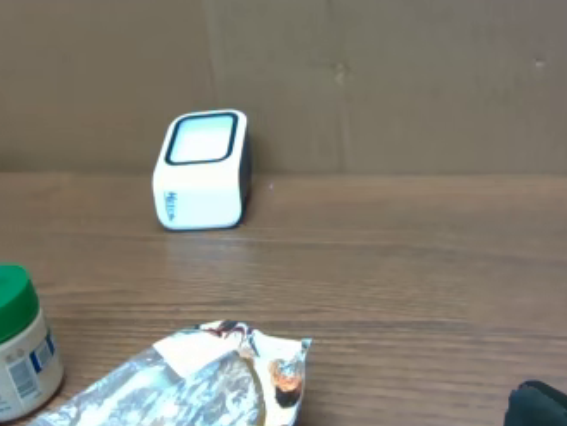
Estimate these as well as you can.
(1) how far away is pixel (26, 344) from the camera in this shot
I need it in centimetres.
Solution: Around 33.6 cm.
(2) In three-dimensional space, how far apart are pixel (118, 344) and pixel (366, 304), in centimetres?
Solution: Around 18.8 cm.
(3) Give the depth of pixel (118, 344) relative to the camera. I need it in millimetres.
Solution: Around 414 mm.
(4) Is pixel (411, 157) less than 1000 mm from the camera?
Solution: Yes.
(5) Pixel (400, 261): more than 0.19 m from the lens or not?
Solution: Yes.
